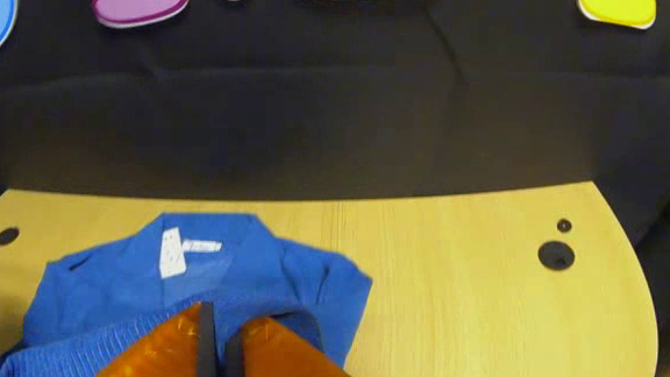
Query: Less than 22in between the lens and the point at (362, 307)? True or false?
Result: True.
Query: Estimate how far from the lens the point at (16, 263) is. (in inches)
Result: Roughly 15.9in.
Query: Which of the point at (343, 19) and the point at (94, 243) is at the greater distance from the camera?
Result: The point at (94, 243).
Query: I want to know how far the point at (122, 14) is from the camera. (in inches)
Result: Roughly 11.9in.
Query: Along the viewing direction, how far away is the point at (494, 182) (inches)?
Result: Roughly 19.9in.
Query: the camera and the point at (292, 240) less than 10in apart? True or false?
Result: False.
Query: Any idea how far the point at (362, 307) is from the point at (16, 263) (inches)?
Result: Roughly 19.7in.
